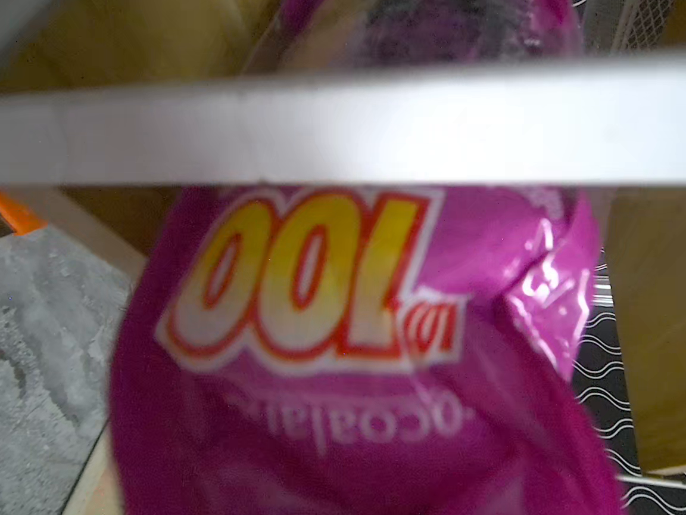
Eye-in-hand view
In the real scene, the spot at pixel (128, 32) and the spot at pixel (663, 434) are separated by 11 inches, point to point.
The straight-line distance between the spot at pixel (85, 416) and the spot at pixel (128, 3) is 10 inches.
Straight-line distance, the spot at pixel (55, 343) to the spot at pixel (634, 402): 14 inches.
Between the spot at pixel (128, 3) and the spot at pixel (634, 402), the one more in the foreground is the spot at pixel (128, 3).
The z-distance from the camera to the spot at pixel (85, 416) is 10 inches.
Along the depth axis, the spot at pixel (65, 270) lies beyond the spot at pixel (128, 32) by 7 inches.
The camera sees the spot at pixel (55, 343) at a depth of 10 inches.
